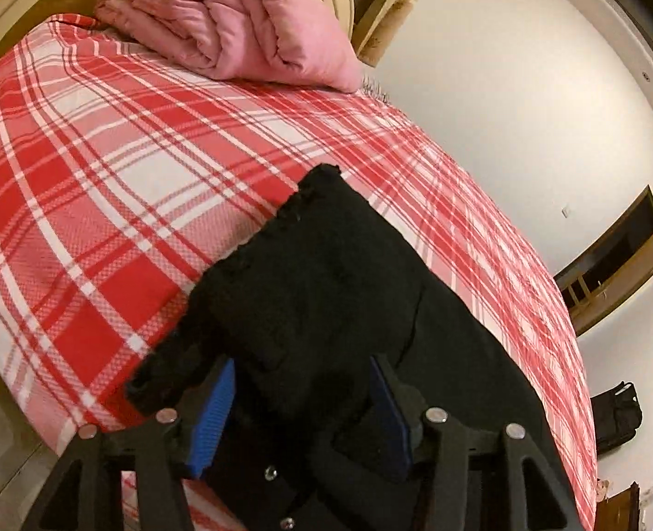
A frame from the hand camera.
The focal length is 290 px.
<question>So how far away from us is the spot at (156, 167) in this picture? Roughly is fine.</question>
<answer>Approximately 164 millimeters.</answer>
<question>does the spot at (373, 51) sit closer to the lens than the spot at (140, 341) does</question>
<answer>No.</answer>
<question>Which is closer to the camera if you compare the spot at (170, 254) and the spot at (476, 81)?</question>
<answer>The spot at (170, 254).</answer>
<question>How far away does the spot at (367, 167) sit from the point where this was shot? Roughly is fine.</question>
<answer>Approximately 356 millimeters.</answer>
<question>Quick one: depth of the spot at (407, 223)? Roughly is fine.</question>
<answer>Approximately 317 millimeters.</answer>
